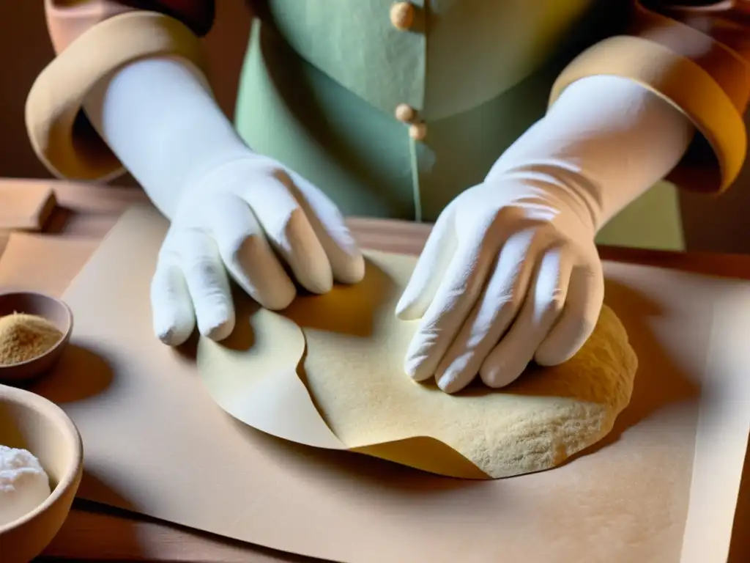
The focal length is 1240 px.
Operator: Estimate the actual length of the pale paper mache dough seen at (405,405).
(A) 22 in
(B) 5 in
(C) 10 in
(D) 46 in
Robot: (C)
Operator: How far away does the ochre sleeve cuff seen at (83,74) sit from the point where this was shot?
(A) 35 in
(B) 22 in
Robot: (A)
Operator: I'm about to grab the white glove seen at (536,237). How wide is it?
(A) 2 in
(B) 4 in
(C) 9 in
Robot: (B)
